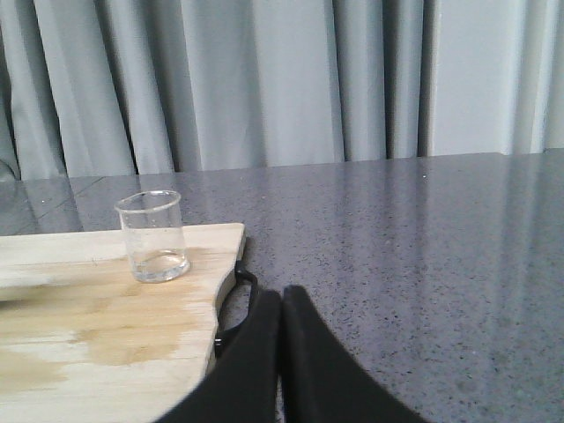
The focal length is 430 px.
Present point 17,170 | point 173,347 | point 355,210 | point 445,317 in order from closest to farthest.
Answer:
point 173,347 → point 445,317 → point 355,210 → point 17,170

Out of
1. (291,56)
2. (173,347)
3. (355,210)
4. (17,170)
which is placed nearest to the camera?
(173,347)

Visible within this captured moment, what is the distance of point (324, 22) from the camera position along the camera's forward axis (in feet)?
2.194

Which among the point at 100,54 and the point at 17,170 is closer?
the point at 100,54

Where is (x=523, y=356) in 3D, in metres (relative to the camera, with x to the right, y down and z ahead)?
(0.139, 0.090, 0.254)

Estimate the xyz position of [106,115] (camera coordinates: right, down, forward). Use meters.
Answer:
(-0.303, -0.146, 0.735)

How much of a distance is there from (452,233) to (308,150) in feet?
1.179

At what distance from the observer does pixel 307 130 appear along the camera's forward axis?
733 mm

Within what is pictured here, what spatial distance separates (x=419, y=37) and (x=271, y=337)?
2.269 feet

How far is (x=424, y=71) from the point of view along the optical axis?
0.710 metres

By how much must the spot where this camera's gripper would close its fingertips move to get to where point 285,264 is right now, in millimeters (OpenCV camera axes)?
(0, 25, 272)

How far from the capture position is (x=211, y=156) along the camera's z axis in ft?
2.449

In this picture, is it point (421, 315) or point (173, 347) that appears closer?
point (173, 347)

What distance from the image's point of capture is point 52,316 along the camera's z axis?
0.298m

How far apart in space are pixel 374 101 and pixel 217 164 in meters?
0.285

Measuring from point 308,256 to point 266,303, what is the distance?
301mm

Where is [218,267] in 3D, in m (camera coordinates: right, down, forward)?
(-0.055, 0.053, 0.353)

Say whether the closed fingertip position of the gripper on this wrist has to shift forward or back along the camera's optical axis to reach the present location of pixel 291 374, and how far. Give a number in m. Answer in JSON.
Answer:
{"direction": "back", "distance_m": 0.027}

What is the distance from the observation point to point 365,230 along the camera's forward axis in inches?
17.82

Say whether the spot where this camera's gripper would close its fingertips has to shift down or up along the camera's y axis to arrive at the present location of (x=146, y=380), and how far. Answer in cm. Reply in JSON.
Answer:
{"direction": "down", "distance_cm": 6.3}

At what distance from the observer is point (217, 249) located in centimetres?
38.5

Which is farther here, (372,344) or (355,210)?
(355,210)

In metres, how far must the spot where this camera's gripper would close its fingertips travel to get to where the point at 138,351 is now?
0.173

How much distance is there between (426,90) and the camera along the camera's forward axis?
0.716 meters

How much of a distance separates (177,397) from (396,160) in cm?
59.0

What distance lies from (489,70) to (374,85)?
17.8cm

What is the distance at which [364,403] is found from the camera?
66 mm
